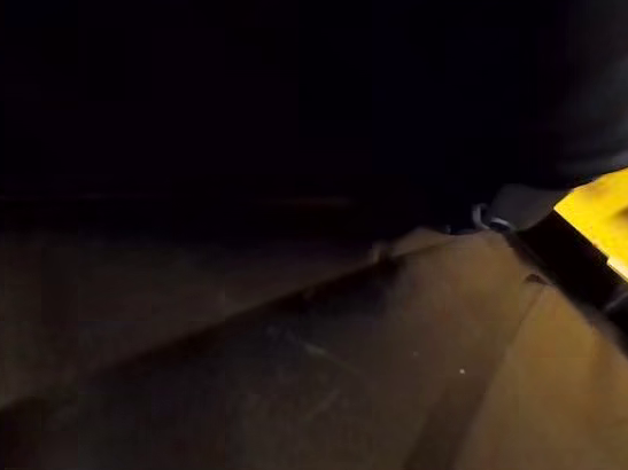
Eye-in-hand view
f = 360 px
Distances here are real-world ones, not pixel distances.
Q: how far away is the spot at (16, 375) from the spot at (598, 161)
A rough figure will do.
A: Just about 17 centimeters.
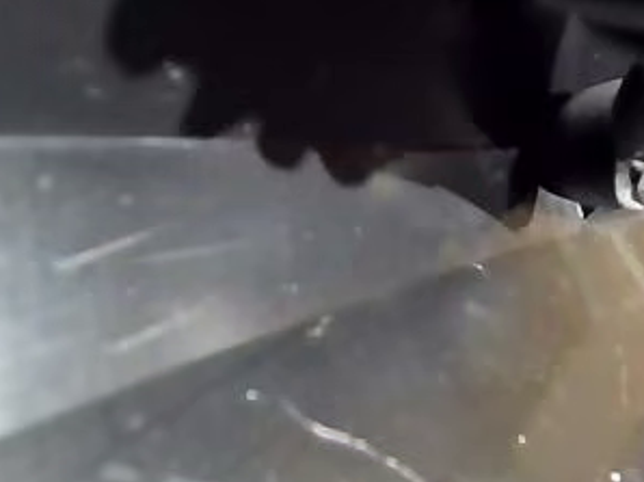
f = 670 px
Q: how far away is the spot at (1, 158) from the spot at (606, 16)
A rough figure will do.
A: Just about 7 centimeters.
